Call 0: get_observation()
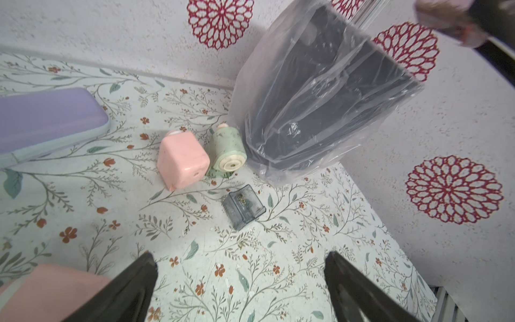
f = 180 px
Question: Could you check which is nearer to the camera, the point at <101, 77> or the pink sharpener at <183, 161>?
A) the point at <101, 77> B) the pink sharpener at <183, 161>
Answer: B) the pink sharpener at <183, 161>

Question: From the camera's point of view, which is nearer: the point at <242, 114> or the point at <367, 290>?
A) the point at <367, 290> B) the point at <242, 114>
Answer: A) the point at <367, 290>

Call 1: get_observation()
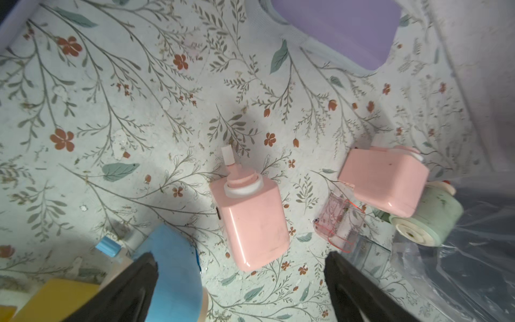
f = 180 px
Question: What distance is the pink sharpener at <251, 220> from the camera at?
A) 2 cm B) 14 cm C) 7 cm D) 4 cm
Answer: B) 14 cm

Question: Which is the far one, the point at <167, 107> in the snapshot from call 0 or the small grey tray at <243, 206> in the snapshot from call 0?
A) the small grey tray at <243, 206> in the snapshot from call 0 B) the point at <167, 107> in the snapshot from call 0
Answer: B) the point at <167, 107> in the snapshot from call 0

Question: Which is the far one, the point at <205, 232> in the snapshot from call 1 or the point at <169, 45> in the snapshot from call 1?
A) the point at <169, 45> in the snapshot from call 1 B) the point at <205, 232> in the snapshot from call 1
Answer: B) the point at <205, 232> in the snapshot from call 1

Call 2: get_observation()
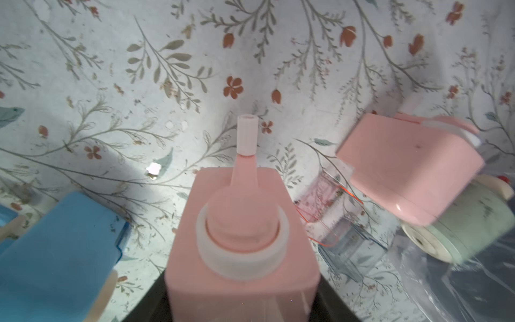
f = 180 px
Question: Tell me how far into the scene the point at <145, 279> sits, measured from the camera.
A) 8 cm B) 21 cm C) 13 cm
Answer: B) 21 cm

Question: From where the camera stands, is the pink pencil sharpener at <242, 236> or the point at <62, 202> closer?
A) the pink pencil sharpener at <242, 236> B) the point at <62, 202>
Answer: A) the pink pencil sharpener at <242, 236>

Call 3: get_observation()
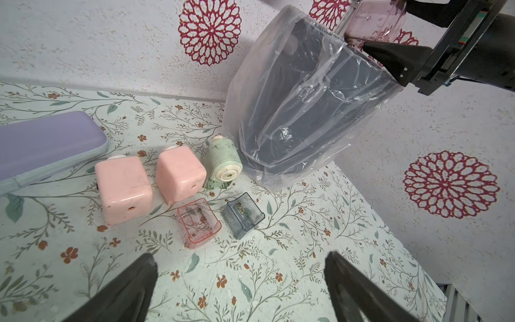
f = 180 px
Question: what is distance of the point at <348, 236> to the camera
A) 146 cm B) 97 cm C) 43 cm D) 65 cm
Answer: C) 43 cm

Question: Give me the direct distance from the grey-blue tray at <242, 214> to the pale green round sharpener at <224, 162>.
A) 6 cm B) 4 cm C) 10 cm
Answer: C) 10 cm

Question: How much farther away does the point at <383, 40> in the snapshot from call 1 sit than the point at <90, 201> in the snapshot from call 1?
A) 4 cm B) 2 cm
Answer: A) 4 cm

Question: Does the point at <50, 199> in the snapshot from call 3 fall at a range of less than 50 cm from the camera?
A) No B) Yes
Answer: B) Yes

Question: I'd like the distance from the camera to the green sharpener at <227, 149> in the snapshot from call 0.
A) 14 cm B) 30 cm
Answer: B) 30 cm

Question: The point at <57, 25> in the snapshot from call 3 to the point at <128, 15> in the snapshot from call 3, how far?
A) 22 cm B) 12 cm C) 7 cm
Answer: B) 12 cm

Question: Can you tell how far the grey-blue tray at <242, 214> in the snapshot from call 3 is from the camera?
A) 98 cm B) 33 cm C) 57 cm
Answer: B) 33 cm

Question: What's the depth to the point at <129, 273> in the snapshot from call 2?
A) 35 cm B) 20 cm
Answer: B) 20 cm

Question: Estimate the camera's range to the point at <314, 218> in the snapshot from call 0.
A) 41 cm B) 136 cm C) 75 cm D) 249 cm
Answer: A) 41 cm

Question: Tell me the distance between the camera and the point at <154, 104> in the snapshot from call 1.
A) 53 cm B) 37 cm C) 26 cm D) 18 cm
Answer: D) 18 cm

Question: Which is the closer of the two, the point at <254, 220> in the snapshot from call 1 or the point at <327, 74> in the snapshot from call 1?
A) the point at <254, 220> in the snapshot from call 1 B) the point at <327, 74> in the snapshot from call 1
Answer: A) the point at <254, 220> in the snapshot from call 1

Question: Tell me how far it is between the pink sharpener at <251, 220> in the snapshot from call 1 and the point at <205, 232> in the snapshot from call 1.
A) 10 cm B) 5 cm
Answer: A) 10 cm

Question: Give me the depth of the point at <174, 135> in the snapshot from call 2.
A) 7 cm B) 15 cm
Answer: B) 15 cm

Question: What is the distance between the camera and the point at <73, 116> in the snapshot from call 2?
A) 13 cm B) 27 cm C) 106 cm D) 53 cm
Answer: A) 13 cm

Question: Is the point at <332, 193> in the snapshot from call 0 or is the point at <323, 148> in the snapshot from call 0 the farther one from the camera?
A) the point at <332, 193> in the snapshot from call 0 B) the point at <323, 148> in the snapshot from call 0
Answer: A) the point at <332, 193> in the snapshot from call 0

